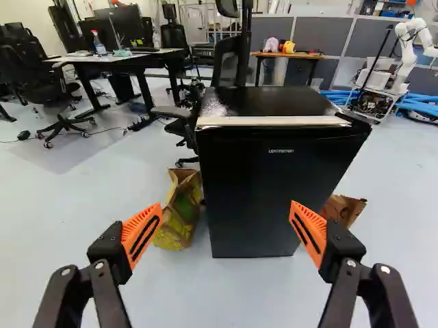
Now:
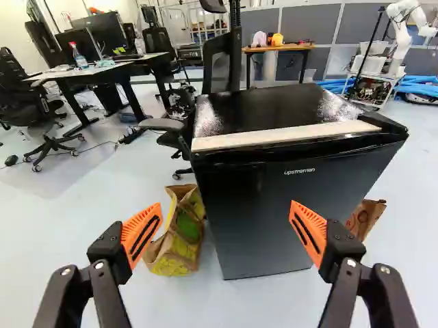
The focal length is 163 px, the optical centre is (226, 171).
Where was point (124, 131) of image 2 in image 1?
[134, 119]
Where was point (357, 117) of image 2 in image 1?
[335, 114]
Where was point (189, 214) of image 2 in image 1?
[187, 197]
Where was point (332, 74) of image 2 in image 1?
[339, 85]
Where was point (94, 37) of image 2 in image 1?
[114, 27]
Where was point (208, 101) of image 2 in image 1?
[215, 92]
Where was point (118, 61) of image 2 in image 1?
[135, 52]
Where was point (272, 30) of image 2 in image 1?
[285, 37]
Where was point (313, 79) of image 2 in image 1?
[319, 88]
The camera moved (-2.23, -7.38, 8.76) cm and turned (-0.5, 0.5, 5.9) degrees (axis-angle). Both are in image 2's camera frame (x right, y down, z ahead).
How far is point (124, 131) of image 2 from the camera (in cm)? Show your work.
Same point in image 1: (134, 119)
Lens distortion: small
Corrected for the turn = (134, 119) rotated by (0.5, -0.5, -5.9) degrees = (127, 127)
Shift in y = 127 - 131 = -4 px, too small to triangulate
Estimated depth ≈ 219.6 cm
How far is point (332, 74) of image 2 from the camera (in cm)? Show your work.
Same point in image 1: (339, 85)
Lens distortion: small
Corrected for the turn = (339, 85) rotated by (0.5, -0.5, -5.9) degrees = (328, 73)
Shift in x = 328 - 332 = -4 px, too small to triangulate
Estimated depth ≈ 272.0 cm
